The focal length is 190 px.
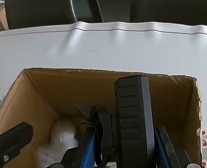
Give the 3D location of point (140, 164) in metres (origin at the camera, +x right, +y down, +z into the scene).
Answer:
(0.019, 0.043, 0.092)

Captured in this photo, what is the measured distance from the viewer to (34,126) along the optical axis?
0.29 metres

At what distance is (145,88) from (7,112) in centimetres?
20.2

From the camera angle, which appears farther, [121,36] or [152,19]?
[152,19]

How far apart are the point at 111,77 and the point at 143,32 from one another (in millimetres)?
304

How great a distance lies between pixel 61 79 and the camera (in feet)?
0.81

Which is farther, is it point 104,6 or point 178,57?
point 104,6

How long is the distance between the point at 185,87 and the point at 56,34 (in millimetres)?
473

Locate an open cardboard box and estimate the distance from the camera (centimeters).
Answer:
(106, 75), 21.7 centimeters

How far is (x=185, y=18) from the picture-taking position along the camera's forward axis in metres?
0.58

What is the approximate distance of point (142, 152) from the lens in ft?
0.31

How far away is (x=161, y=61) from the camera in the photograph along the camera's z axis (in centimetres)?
40.6

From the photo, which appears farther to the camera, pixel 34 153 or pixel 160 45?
pixel 160 45

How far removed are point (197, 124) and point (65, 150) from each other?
22.1 centimetres

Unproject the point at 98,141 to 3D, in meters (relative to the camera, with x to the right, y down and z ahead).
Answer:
(-0.003, 0.034, 0.109)

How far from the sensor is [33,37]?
1.953 ft

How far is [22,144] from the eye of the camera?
0.13 m

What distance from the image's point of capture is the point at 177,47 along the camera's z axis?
420 mm
